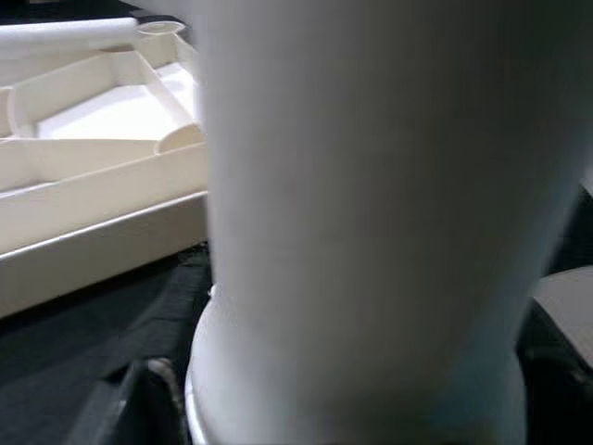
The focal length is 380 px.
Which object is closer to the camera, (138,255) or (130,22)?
(138,255)

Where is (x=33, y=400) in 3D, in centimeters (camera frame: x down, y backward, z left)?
(7.0, -14.5, 10.2)

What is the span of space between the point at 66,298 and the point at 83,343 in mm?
31

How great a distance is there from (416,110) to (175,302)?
0.176ft

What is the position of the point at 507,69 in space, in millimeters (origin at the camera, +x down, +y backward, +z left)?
(-17, -42, -24)

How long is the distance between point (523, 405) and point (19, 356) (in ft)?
0.603

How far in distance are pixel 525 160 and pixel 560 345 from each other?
35 millimetres

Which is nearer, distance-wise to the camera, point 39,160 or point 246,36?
point 246,36

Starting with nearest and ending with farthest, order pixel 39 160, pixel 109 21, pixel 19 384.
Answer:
1. pixel 19 384
2. pixel 39 160
3. pixel 109 21

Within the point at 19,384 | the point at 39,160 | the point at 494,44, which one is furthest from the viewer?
the point at 39,160

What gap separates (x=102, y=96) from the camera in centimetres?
34.6

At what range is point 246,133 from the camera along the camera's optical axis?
2.27 inches

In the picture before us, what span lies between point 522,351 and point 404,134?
47mm

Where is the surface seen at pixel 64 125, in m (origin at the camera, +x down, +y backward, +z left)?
(-0.078, -0.307, 0.192)

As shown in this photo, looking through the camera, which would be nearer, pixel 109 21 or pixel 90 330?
pixel 90 330

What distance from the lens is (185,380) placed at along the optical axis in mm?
62

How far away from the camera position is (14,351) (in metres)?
0.159

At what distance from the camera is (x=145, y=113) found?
12.48 inches

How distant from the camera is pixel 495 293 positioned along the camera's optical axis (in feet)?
0.183

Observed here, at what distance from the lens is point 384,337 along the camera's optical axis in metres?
0.054

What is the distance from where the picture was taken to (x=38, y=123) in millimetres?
311

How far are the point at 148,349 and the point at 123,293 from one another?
13.6cm

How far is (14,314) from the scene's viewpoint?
17.4 cm
